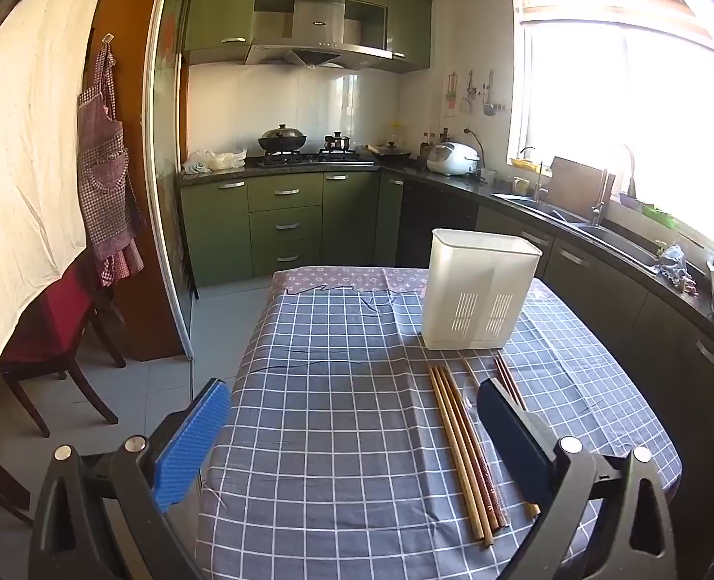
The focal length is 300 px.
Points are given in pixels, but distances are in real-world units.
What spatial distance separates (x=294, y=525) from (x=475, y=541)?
157 millimetres

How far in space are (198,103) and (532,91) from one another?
222.4 cm

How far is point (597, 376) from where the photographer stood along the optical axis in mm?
343

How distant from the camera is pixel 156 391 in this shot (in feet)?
3.551

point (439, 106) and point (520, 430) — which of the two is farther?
point (439, 106)

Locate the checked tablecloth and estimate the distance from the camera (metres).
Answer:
(330, 417), 0.299 metres

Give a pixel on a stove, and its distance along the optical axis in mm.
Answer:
(306, 155), 1967 mm

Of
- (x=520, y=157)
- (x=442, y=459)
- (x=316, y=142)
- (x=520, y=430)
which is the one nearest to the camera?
(x=520, y=430)

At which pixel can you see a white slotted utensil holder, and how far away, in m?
[478,291], 0.352 m

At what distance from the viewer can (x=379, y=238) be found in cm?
207.6

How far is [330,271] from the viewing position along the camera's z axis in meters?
0.604

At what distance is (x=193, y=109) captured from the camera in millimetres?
1597

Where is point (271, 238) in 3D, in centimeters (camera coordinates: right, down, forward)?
(-53.8, -32.8, 180.5)

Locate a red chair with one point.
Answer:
(49, 331)

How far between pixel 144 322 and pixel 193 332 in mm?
363

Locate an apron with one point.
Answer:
(105,175)

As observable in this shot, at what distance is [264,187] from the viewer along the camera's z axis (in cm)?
162.7

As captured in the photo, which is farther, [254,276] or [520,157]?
[254,276]

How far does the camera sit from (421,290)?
0.550 m

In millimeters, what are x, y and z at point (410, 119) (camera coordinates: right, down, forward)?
(440, -1401, 2143)

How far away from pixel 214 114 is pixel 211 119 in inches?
1.81

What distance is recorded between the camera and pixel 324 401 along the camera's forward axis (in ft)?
1.041
